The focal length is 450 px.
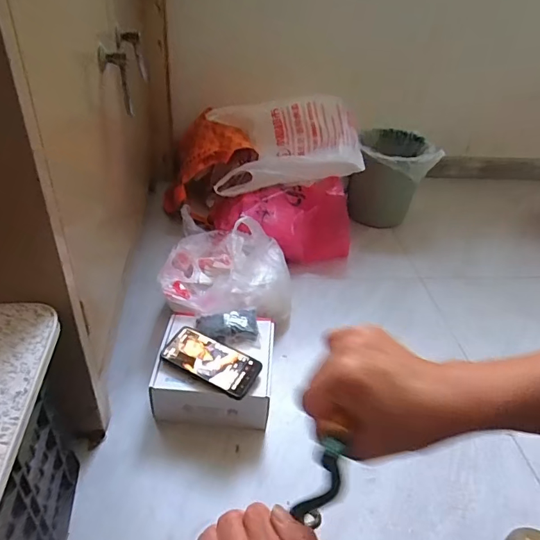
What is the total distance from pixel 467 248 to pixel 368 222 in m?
0.305

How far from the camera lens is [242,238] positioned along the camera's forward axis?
40.35 inches

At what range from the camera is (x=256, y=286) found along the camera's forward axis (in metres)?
0.905

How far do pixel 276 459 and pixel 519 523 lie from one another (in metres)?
0.392

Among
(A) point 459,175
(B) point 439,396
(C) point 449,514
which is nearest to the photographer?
(B) point 439,396

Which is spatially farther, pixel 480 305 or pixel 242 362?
pixel 480 305

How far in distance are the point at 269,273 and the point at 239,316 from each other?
0.135 m

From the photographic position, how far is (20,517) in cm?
50.1

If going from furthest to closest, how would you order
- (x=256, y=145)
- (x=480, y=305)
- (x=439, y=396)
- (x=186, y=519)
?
(x=256, y=145) > (x=480, y=305) > (x=186, y=519) > (x=439, y=396)

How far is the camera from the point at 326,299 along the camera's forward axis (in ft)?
3.496

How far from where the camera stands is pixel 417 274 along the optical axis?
3.970ft

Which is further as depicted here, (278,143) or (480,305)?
(278,143)

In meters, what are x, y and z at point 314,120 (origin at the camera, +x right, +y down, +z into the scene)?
(0.124, -0.415, 1.249)

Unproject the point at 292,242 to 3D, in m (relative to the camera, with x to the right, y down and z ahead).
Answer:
(0.059, -0.072, 1.163)

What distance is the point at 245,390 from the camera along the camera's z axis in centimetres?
74.0

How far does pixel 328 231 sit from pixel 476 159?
942 mm

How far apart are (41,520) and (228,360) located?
0.333 metres

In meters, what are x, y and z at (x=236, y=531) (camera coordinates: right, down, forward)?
(-0.024, 0.185, 0.322)

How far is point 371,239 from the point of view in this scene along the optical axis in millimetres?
1295

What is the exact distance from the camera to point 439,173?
174.9cm

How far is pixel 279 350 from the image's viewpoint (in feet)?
3.147

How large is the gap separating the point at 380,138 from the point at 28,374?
46.39 inches

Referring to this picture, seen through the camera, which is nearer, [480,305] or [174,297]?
[174,297]
